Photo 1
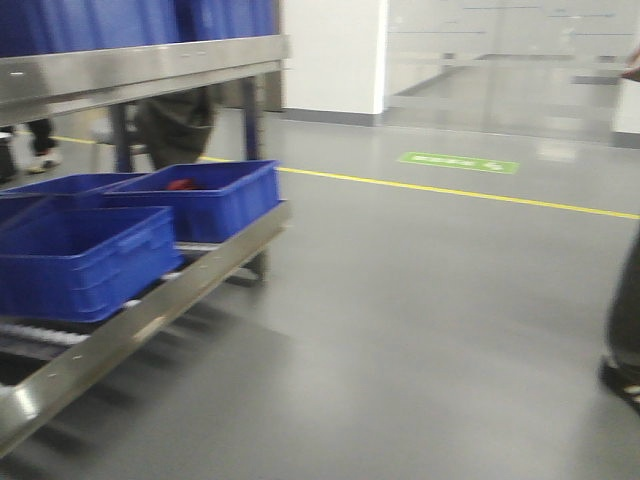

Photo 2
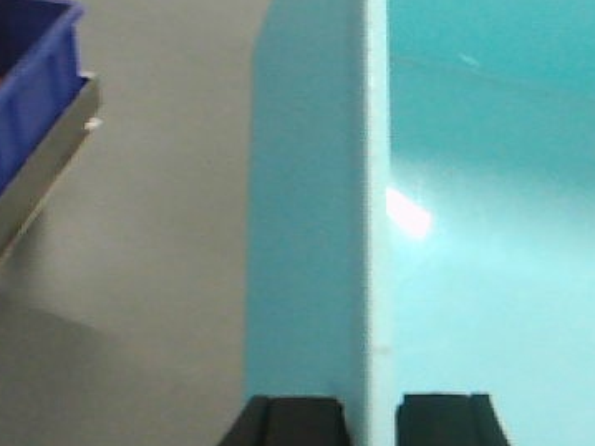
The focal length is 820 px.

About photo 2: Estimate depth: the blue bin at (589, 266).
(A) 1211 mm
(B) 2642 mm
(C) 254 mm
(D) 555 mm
C
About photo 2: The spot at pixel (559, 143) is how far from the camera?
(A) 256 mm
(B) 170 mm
A
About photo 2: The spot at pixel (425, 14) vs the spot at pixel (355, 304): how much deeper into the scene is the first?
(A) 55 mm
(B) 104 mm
B
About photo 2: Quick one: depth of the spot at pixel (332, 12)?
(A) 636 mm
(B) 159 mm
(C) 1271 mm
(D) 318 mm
B
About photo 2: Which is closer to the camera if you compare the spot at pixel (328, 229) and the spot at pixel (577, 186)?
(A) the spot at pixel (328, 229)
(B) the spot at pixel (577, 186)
A
